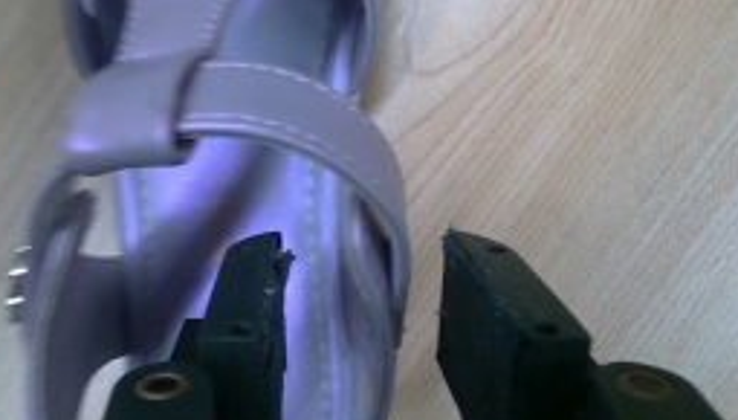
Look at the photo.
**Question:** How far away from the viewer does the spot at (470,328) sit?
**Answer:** 92mm.

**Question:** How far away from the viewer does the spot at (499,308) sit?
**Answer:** 81mm.

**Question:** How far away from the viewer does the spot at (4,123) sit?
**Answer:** 150mm.

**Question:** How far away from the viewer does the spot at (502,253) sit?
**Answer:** 97mm.

